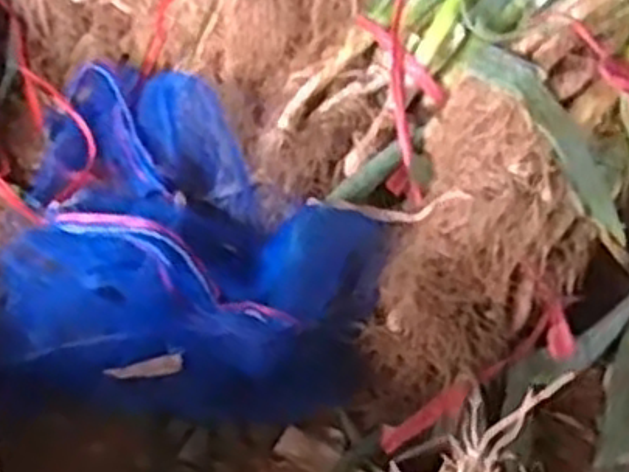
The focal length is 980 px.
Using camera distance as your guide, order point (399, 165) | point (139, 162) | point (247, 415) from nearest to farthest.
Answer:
point (247, 415) < point (399, 165) < point (139, 162)

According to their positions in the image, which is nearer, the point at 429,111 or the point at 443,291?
the point at 443,291

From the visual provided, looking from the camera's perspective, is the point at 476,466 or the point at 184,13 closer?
the point at 476,466

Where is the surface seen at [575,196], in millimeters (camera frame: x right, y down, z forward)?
(278, -42, 1049)

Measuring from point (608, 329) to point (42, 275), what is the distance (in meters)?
0.65

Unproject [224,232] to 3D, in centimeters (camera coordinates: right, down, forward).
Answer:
(-10.8, -0.5, 117.5)

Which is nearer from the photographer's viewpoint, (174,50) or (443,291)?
(443,291)

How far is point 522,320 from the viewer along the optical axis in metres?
1.01

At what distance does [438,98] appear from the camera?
1.14m

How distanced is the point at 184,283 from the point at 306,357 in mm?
173

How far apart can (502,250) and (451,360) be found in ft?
0.43

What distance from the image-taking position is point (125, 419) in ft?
3.23

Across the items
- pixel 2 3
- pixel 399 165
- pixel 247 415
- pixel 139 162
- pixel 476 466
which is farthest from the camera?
pixel 2 3

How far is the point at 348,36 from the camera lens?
117.2 cm

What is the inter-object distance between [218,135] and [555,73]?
409 mm

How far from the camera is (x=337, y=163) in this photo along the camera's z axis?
3.719 ft

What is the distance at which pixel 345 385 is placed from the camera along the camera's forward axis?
3.283 feet

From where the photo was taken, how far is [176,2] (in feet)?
4.29

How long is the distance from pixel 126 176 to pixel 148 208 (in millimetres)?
64

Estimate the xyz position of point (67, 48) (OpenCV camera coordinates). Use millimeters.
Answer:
(-358, -271, 1423)

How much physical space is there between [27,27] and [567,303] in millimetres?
865

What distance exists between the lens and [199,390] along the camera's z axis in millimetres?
984

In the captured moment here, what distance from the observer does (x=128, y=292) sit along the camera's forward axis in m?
1.08
